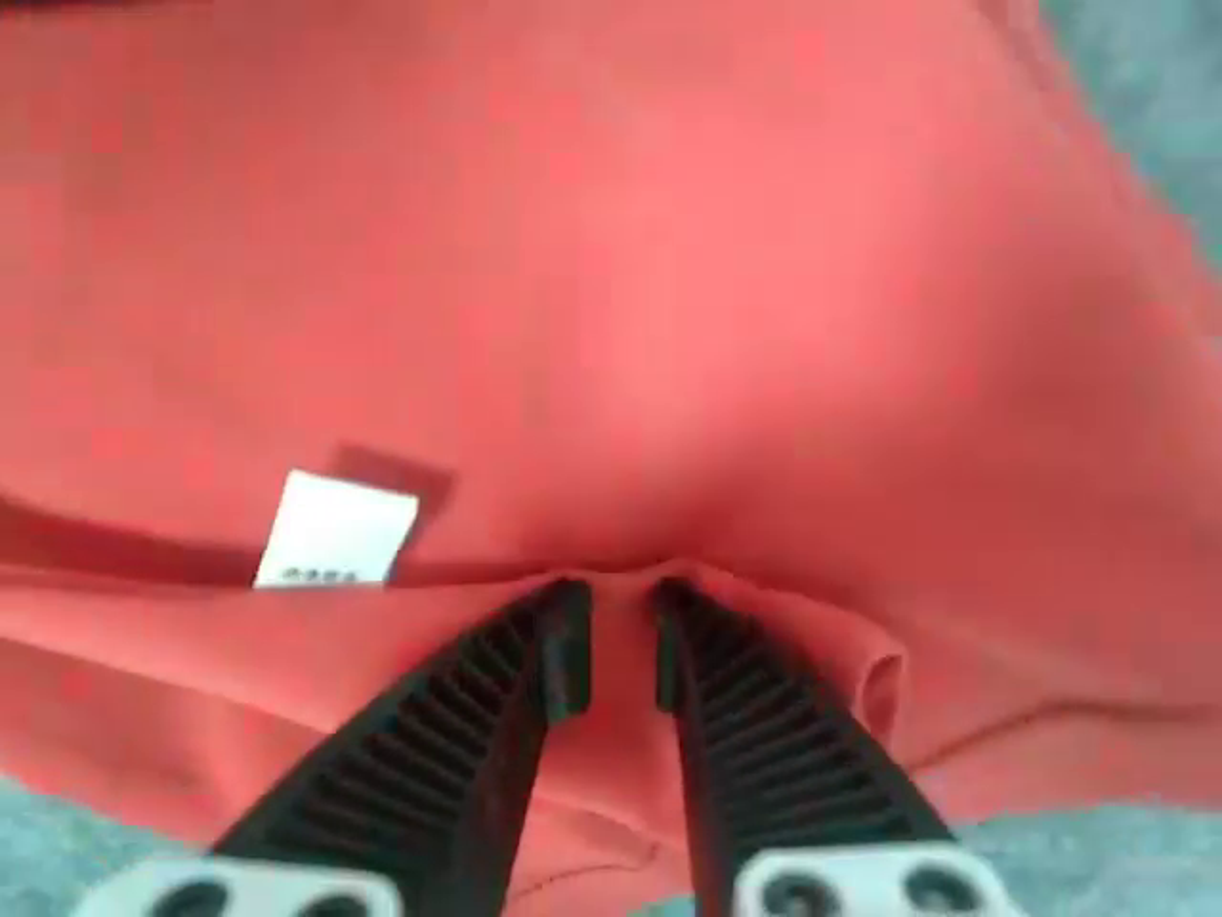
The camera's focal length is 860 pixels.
> What's the small white tag's width?
16 mm
> What is the depth value of the small white tag?
119 mm
